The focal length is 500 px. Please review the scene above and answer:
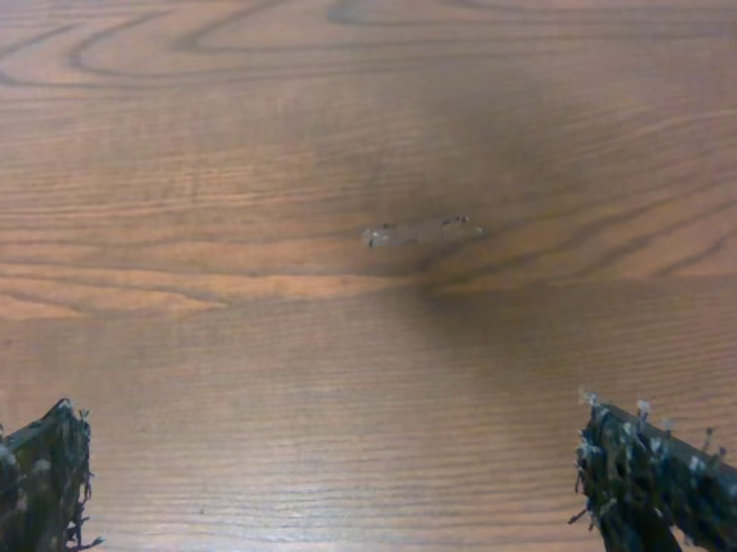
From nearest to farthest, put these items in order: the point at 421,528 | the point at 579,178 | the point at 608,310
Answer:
the point at 421,528 < the point at 608,310 < the point at 579,178

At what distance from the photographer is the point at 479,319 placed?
331 millimetres

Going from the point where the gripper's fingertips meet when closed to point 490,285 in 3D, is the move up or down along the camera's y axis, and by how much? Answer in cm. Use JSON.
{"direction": "up", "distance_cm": 2.8}

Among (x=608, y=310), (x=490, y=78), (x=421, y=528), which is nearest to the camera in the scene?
(x=421, y=528)

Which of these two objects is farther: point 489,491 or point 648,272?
point 648,272

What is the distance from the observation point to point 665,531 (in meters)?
0.074

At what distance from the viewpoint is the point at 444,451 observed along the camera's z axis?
0.303 m

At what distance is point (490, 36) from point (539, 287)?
0.711 ft

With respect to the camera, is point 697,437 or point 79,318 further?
point 79,318

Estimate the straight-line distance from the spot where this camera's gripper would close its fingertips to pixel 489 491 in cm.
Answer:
23.4

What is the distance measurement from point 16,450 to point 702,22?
1.678ft

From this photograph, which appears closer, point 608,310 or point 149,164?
point 608,310

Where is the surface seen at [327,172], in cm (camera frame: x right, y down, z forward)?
(-3.1, -7.8, 37.2)

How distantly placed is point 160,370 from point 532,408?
23.9 centimetres

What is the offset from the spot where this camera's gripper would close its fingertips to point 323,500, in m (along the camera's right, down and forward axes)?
(-0.018, 0.099, 0.200)

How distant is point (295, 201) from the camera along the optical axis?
36.5 centimetres

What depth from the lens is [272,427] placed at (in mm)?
310

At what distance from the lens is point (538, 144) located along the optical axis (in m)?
0.375

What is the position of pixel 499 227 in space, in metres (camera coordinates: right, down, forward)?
(0.089, -0.033, 0.353)

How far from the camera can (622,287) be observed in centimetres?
33.6

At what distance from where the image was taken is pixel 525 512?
291 millimetres

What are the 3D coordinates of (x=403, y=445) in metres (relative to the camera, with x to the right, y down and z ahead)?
(0.020, 0.103, 0.305)

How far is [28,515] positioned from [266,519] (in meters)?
0.238

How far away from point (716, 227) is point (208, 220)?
349mm

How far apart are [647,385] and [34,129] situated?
1.629ft

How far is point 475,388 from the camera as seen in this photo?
1.036 feet

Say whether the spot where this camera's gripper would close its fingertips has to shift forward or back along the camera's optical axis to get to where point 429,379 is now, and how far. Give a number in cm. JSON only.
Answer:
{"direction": "forward", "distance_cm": 22.4}
